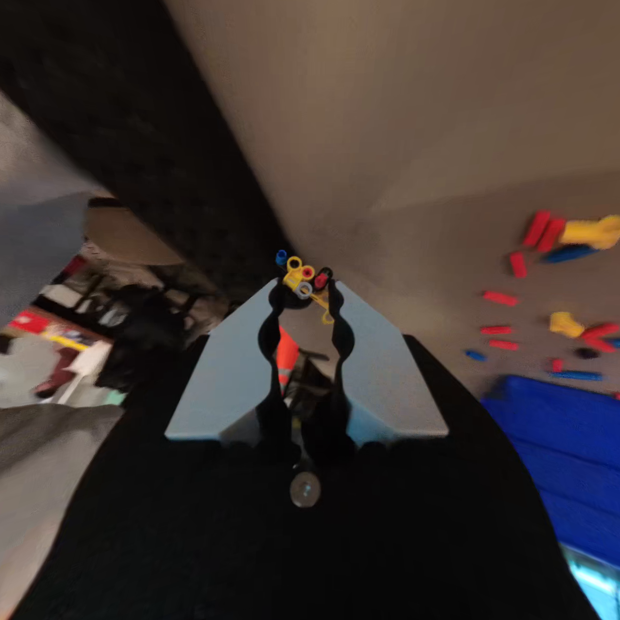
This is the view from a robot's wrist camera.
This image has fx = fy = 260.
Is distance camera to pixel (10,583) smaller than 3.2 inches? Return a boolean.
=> False
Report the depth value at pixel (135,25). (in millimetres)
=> Approx. 82 millimetres.
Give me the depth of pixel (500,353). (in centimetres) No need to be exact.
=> Approx. 19 centimetres.
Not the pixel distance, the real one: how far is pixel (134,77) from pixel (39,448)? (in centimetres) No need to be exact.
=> Approx. 27 centimetres.
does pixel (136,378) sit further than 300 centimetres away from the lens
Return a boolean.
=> False
